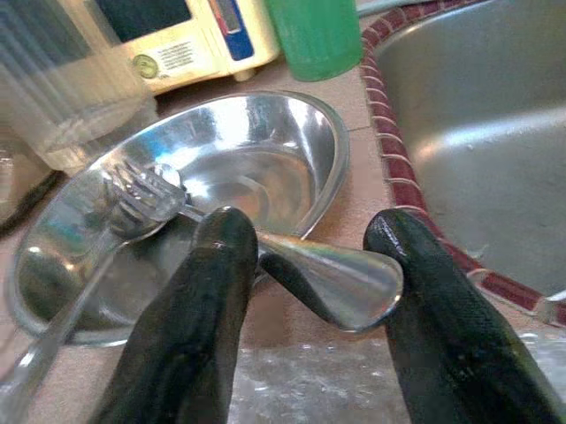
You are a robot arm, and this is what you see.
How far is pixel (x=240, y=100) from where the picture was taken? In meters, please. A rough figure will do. approximately 0.20 m
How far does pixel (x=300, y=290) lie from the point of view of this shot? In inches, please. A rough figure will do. approximately 4 in
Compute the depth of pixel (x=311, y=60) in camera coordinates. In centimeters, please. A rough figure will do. approximately 25 cm
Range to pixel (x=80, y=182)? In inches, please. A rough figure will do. approximately 7 in
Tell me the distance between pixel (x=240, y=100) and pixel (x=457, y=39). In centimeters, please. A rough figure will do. approximately 24 cm
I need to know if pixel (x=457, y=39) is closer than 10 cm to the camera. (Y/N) N
